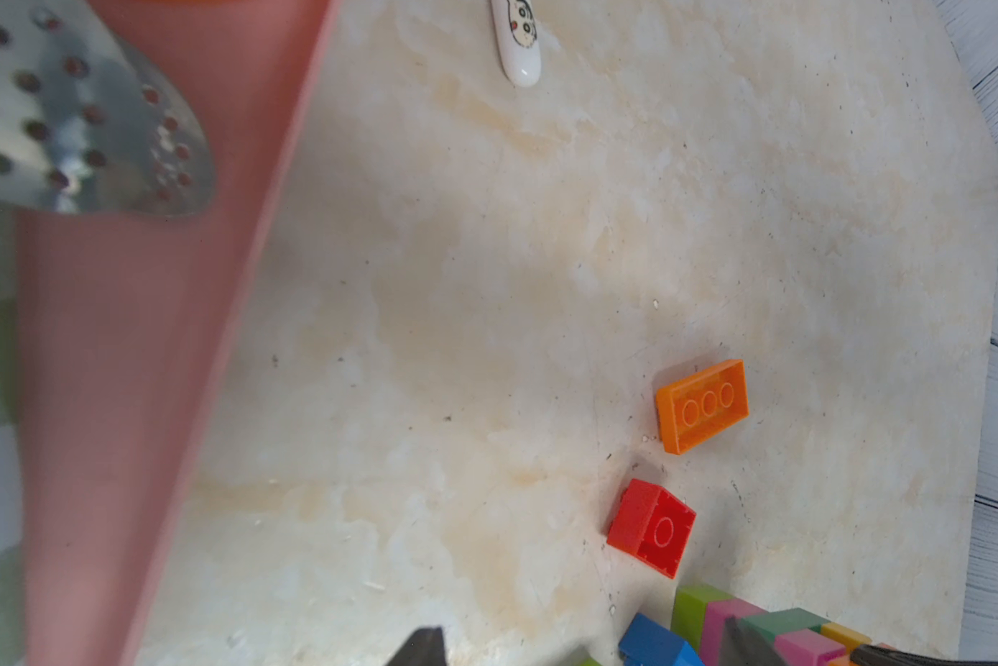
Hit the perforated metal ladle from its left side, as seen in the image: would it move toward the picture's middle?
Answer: yes
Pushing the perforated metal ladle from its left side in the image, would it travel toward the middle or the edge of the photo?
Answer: the middle
